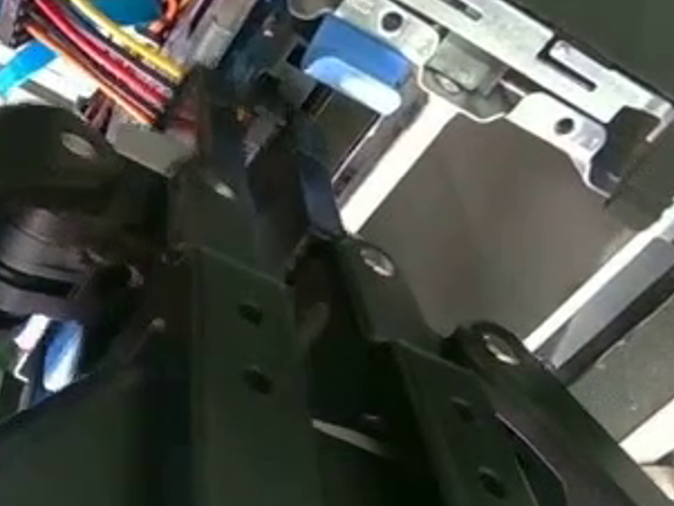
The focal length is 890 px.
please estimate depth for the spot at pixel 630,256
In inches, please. About 6.4 inches
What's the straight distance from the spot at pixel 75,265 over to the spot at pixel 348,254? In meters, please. About 0.040 meters
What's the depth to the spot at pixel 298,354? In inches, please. About 3.6 inches
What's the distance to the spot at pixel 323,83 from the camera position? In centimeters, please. About 15.5 centimeters
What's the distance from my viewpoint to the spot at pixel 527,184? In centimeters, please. About 22.4 centimeters
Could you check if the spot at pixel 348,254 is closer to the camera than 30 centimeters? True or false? True
